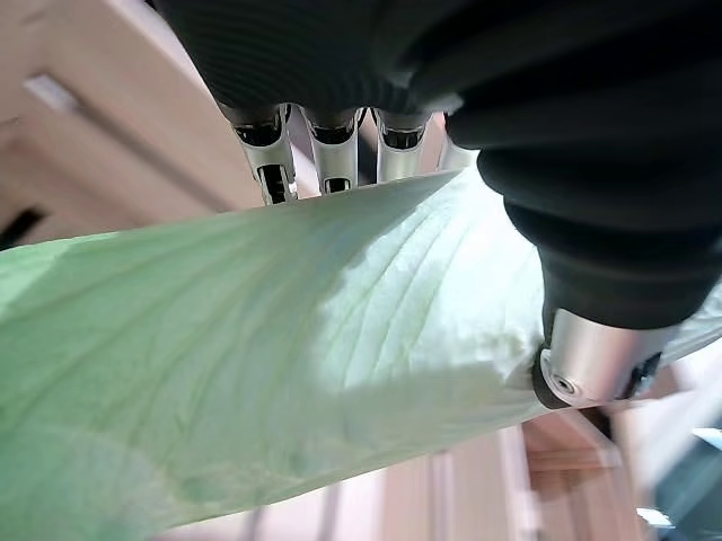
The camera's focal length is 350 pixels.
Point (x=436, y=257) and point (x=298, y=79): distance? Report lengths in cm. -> about 6.8 cm
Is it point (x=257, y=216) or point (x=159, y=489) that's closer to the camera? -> point (x=159, y=489)
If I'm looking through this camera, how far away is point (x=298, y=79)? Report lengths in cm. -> about 7.0 cm
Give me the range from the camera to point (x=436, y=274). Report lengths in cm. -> about 11.7 cm
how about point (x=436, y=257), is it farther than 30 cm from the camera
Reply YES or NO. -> NO
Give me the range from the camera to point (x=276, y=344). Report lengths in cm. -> about 10.6 cm
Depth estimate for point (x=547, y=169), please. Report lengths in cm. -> about 5.7 cm
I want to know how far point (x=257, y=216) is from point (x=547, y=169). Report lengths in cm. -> about 9.0 cm
